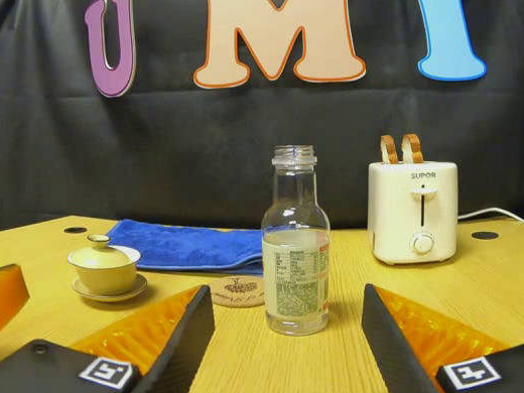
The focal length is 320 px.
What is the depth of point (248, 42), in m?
0.644
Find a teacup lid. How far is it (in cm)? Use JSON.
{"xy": [103, 256], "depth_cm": 29.8}
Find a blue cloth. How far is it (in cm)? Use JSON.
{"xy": [178, 248], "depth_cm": 46.9}
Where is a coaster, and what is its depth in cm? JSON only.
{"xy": [237, 291], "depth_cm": 37.3}
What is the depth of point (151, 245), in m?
0.469
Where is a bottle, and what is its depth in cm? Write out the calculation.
Position in the image: (295, 223)
Edges: (262, 240), (329, 240)
Size in pixels = 329 - 262 = 67 px
Real size ~ 5.9 cm
Distance = focal length * real size / size in pixels = 320 * 5.9 / 67 = 28.2 cm
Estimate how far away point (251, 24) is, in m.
0.639
